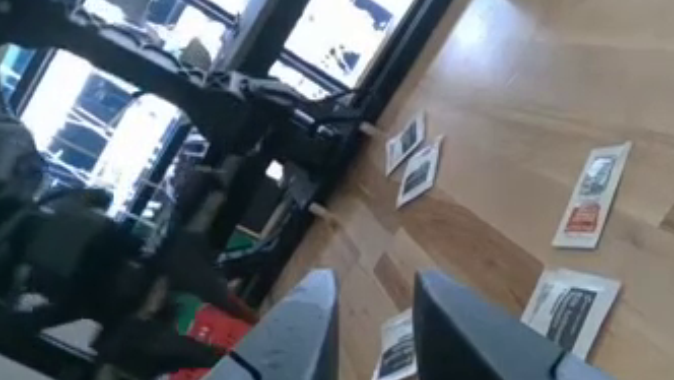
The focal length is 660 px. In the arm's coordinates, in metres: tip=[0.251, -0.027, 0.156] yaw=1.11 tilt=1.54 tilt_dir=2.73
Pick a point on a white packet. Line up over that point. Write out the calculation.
White packet: pixel (585, 214)
Spot straight below the gripper: below the picture
Gap right in the picture ≈ -0.009 m
Gap up in the picture ≈ 0.216 m
Picture right, in the arm's axes = (cos(yaw), sin(yaw)) = (cos(1.11), sin(1.11)) = (0.445, 0.896)
Picture up, in the arm's axes = (-sin(yaw), cos(yaw)) = (-0.896, 0.445)
Move = gap right × picture right + gap up × picture up = -0.009 × (0.445, 0.896) + 0.216 × (-0.896, 0.445) = (-0.198, 0.088) m
Target = tip + move = (0.251, -0.027) + (-0.198, 0.088) = (0.053, 0.061) m
Length of the move = √((-0.198)² + 0.088²) = 0.217 m
Lined up already (within 0.02 m)? 0.217 ≥ 0.02, so no
